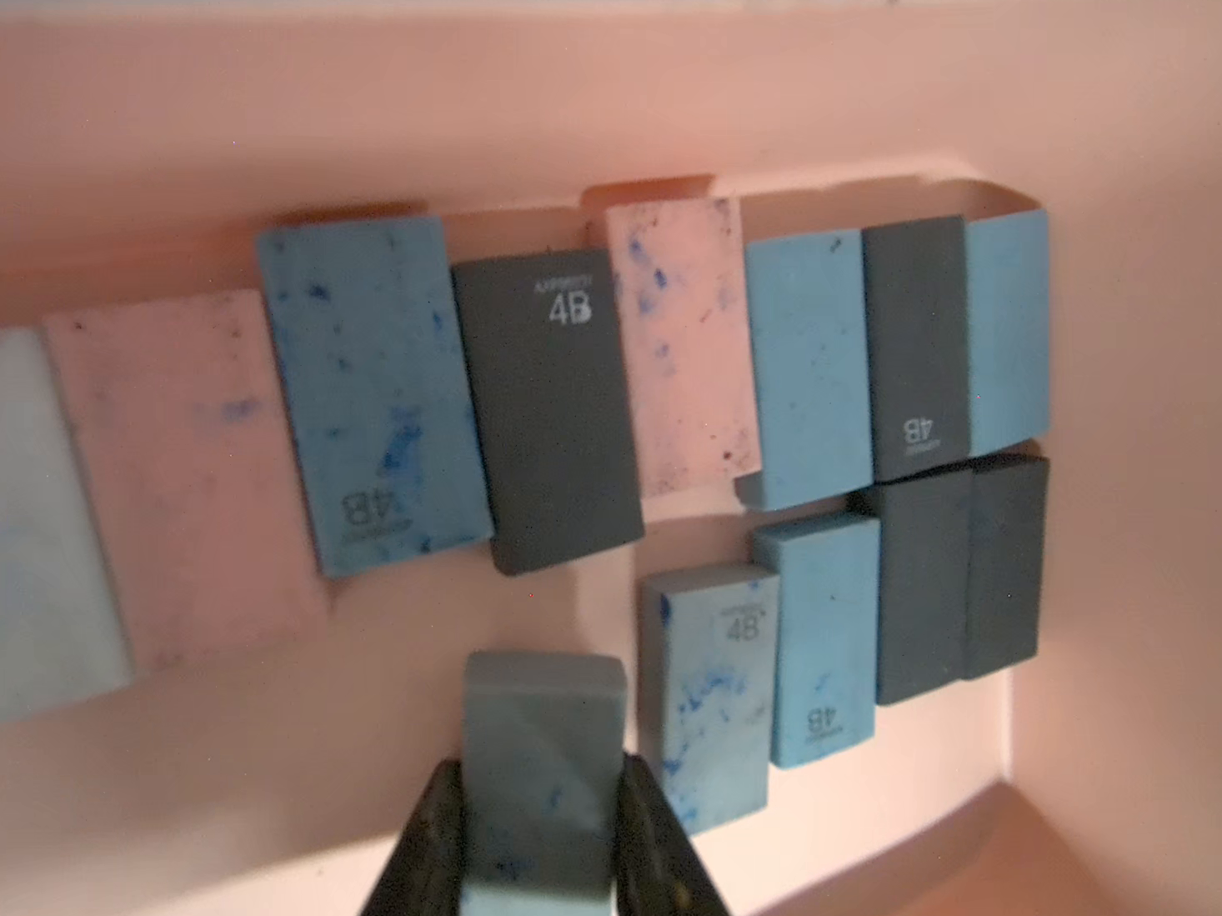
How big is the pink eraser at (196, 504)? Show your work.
Actual size ≈ 4.4 cm
Edges: (149, 303), (230, 649)
Size in pixels = sqrt((230 - 149)^2 + (649 - 303)^2) = 355 px
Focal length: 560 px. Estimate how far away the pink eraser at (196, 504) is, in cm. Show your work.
Distance from the camera = focal length * actual size / size in pixels = 560 * 4.4 / 355 = 6.9 cm
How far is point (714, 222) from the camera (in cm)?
9.2
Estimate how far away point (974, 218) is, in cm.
11.7
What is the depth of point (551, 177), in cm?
8.3
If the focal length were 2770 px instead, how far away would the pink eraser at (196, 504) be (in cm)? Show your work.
Distance from the camera = focal length * actual size / size in pixels = 2770 * 4.4 / 355 = 34.3 cm
